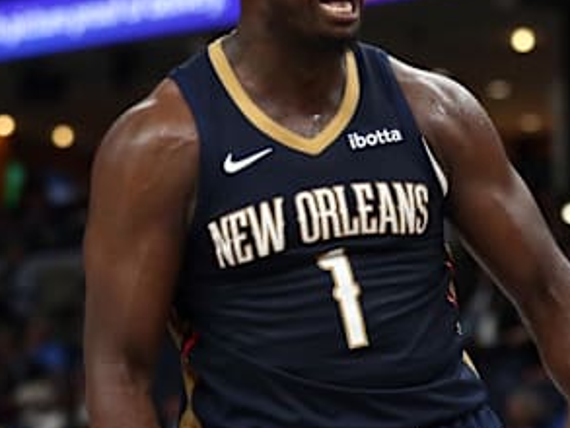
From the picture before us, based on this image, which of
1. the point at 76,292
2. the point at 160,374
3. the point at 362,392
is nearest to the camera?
the point at 362,392

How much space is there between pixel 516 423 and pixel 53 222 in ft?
37.0

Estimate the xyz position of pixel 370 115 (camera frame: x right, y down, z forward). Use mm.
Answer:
(164, -188, 4299)

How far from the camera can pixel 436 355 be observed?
4.25 metres

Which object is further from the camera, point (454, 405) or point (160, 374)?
point (160, 374)

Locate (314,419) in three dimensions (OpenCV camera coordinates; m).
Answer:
(0.05, 0.38, 4.14)

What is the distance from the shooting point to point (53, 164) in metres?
29.8

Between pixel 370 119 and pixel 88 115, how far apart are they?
23777 millimetres

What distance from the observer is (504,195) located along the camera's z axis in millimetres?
4373

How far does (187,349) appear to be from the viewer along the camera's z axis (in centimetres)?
435

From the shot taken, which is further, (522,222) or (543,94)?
(543,94)

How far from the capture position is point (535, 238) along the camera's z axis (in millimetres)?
4347

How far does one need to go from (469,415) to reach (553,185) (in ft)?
54.9

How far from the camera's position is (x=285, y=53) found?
4.29 metres

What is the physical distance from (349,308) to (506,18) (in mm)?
18140

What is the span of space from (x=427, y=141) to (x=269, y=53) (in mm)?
346

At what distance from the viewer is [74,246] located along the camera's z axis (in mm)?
24121

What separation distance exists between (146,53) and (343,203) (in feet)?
66.7

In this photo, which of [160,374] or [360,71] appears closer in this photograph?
[360,71]

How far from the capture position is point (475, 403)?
4.29 metres

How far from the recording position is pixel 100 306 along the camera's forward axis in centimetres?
419

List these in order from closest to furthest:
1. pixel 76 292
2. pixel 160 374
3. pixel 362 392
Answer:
pixel 362 392 < pixel 160 374 < pixel 76 292

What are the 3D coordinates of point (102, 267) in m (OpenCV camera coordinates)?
(-0.34, 0.10, 4.19)
